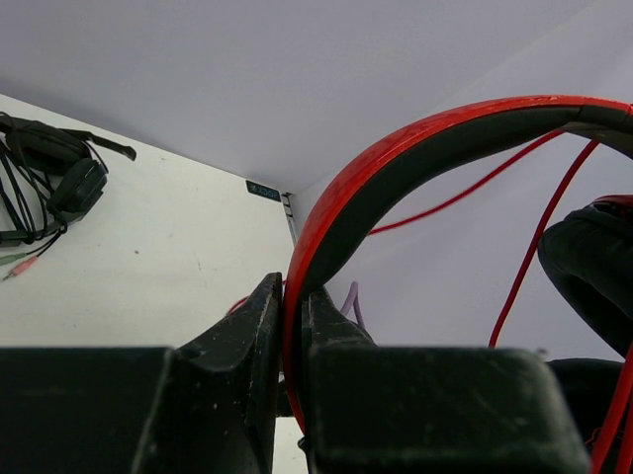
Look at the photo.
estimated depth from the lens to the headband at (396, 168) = 11.0 centimetres
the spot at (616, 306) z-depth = 14.2 centimetres
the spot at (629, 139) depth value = 11.8 centimetres
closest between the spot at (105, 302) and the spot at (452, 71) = the spot at (105, 302)
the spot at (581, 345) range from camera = 60.9 centimetres
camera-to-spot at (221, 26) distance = 52.7 centimetres
